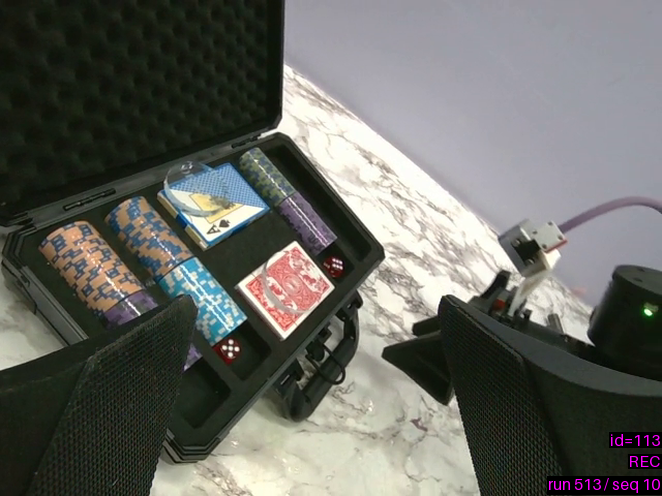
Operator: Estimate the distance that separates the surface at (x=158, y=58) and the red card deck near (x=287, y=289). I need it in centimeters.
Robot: 23.9
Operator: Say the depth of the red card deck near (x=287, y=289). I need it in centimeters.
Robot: 38.5
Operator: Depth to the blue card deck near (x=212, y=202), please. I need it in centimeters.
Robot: 37.6
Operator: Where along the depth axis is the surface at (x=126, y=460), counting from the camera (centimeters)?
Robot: 10.1
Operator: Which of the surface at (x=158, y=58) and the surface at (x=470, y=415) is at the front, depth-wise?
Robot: surface at (x=470, y=415)
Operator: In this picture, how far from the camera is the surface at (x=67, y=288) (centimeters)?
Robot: 28.2
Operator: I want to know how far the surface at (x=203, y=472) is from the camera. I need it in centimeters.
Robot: 32.5
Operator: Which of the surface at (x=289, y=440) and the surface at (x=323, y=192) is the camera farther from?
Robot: surface at (x=323, y=192)
